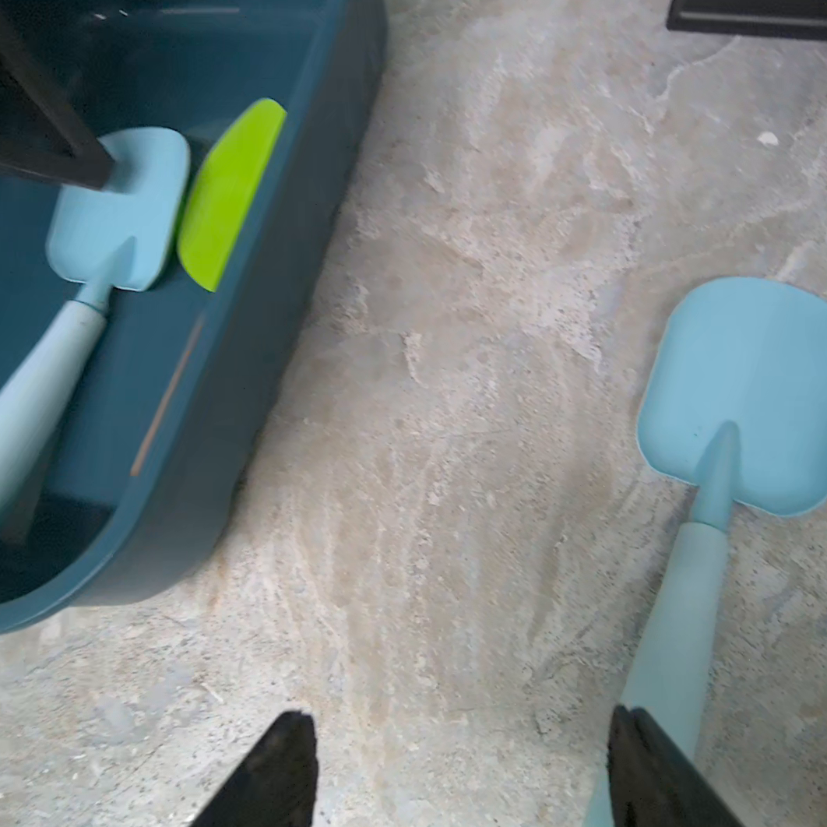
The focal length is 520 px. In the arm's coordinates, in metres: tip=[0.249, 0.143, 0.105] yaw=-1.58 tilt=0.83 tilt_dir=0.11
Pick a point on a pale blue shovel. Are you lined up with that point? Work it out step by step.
Pale blue shovel: pixel (761, 361)
Spot straight below the gripper: (485, 697)
Gap right in the image ~ 0.111 m
Gap up in the image ~ 0.114 m
Image right, in the arm's axes = (cos(yaw), sin(yaw)) = (cos(-1.58), sin(-1.58)) = (-0.009, -1.000)
Image up, in the arm's axes = (-sin(yaw), cos(yaw)) = (1.000, -0.009)
Move = gap right * image right + gap up * image up = 0.111 * (-0.009, -1.000) + 0.114 * (1.000, -0.009) = (0.113, -0.112) m
Goal = tip + move = (0.249, 0.143) + (0.113, -0.112) = (0.362, 0.031) m
Distance to move = sqrt(0.113**2 + (-0.112)**2) = 0.159 m
Lined up (within 0.02 m)? 0.159 >= 0.02, so no
